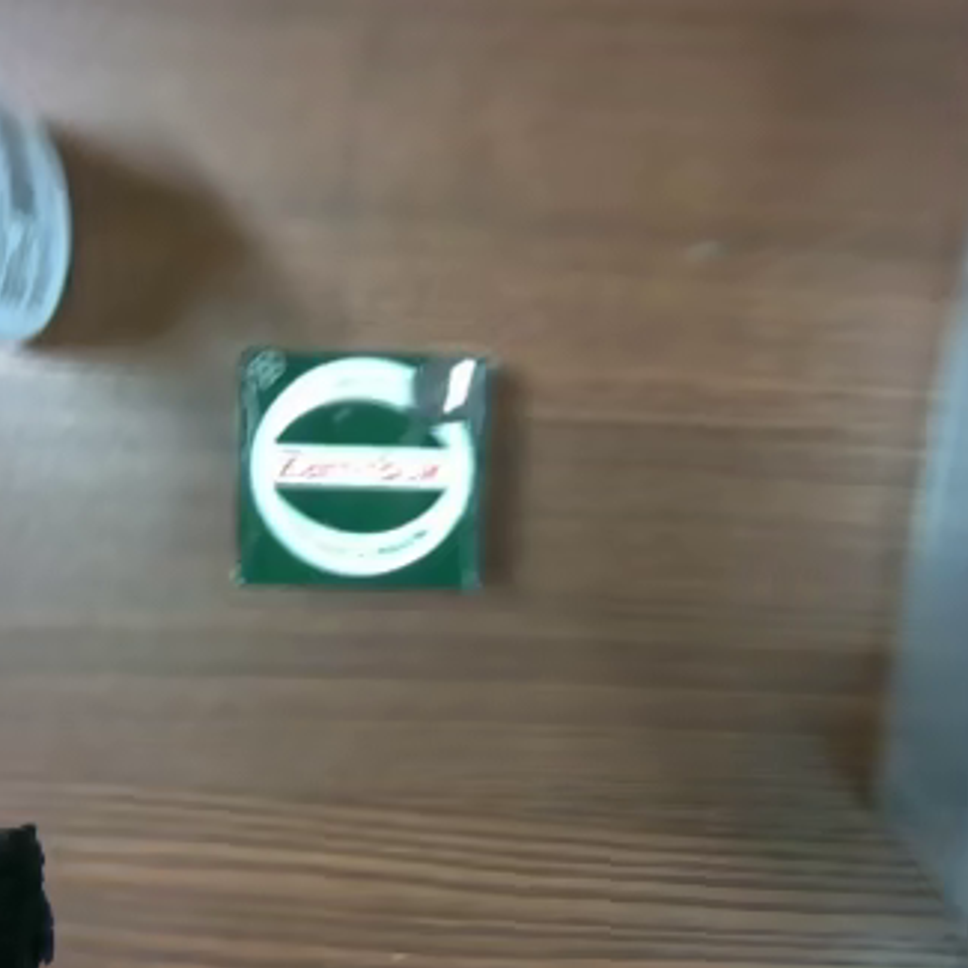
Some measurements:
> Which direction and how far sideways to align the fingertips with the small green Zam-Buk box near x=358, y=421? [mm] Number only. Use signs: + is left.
+41
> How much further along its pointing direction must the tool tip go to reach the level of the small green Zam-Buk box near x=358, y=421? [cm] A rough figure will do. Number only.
17
